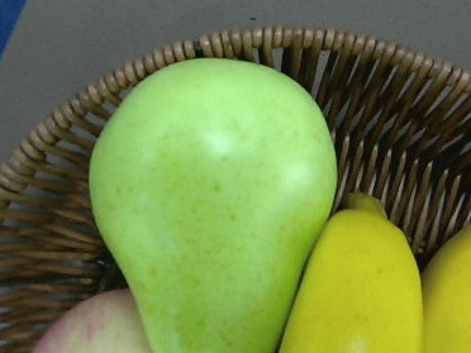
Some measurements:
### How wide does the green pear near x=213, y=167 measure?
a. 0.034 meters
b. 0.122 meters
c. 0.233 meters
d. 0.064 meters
d

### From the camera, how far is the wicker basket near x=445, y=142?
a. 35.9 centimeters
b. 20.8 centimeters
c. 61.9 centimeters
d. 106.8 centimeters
b

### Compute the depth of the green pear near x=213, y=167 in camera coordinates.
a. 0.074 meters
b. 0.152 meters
b

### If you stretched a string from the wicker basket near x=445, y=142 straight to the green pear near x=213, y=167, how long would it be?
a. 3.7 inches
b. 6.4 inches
a

